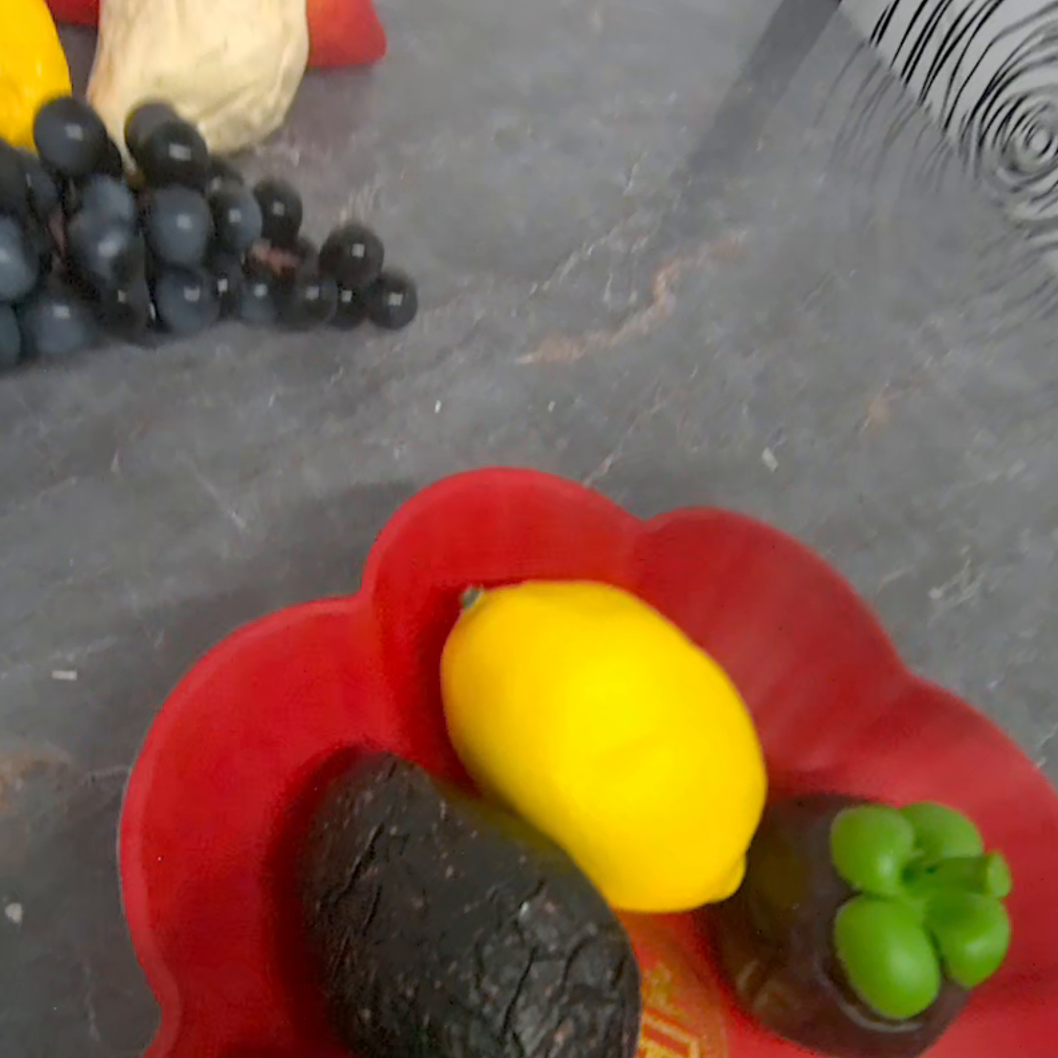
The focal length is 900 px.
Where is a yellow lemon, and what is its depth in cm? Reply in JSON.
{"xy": [599, 718], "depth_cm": 19.0}
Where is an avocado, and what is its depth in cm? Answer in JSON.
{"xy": [466, 934], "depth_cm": 16.5}
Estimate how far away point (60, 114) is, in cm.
22.1
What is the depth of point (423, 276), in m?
0.337
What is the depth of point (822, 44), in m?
0.605
